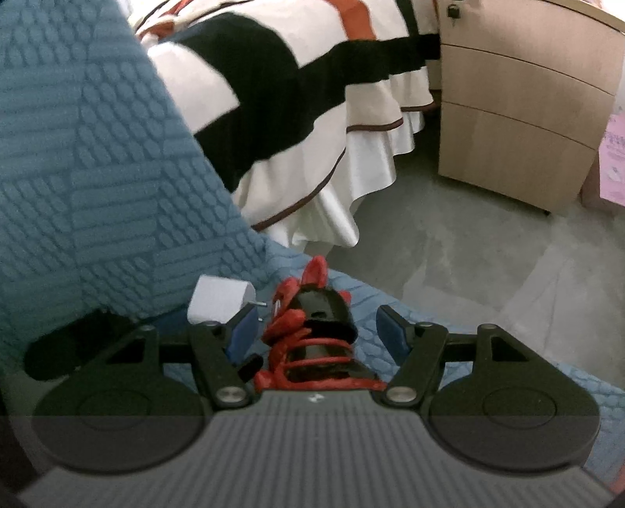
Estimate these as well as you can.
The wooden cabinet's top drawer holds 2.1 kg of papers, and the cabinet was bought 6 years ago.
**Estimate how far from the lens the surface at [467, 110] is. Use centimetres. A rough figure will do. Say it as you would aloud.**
Fifty-six centimetres

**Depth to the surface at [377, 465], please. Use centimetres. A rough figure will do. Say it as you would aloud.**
Four centimetres

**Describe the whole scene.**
In the foreground, a dark gripper with two jaws faces a shiny red and black object on a blue textured cover, with a small white object beside it. Behind that, a white, black and orange patterned cloth with a ruffled hem hangs down towards a grey tiled floor. A light wood cabinet with drawers stands at the upper right, near a pink sheet at the edge of the view.

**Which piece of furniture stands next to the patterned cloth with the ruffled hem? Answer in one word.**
Cabinet

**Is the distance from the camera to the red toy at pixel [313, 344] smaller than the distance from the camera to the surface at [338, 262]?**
Yes

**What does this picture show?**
A gripper is held over a red and black object on a blue quilted surface, with a bed-like draped cloth and a wooden drawer cabinet behind it.

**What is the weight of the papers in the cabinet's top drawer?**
2.1 kg

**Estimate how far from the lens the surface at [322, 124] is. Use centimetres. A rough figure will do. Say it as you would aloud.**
Thirty-four centimetres

